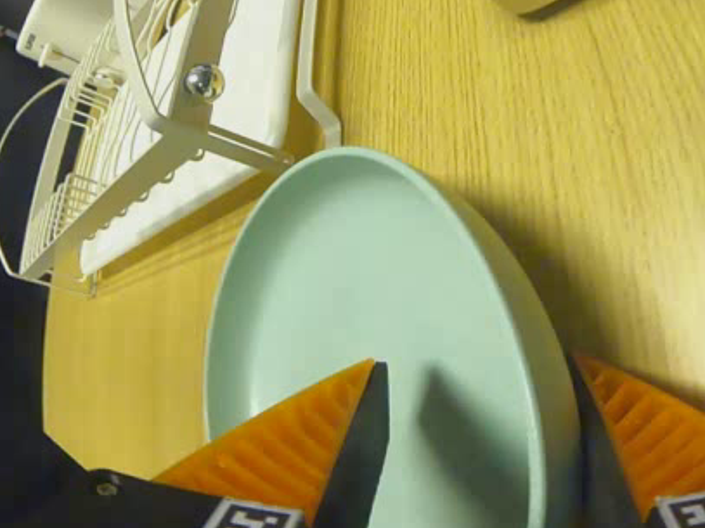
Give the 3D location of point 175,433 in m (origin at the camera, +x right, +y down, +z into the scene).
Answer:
(-0.116, 0.128, 0.339)

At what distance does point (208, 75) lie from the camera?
0.712 feet

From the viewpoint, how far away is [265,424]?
0.411 feet

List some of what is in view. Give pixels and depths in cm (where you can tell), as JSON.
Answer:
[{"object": "pale green plate", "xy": [404, 360], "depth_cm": 18.5}, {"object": "white dish rack", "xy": [181, 52]}]

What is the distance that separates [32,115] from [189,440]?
91.1cm

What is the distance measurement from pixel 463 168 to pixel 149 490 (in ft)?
0.512

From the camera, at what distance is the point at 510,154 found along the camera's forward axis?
179 millimetres

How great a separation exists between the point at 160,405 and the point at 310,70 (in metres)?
0.266

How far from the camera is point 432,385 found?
171 mm

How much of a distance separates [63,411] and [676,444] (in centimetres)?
69.1

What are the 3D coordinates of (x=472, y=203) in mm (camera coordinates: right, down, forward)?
(40, -23, 187)

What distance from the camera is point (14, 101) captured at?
0.915 m

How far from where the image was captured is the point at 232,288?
0.822ft

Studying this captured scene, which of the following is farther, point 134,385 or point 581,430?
point 134,385

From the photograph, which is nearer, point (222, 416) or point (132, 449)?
point (222, 416)

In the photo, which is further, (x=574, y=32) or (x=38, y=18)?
(x=38, y=18)

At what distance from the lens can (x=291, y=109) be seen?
29.0 centimetres

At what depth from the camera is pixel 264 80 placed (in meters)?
0.319
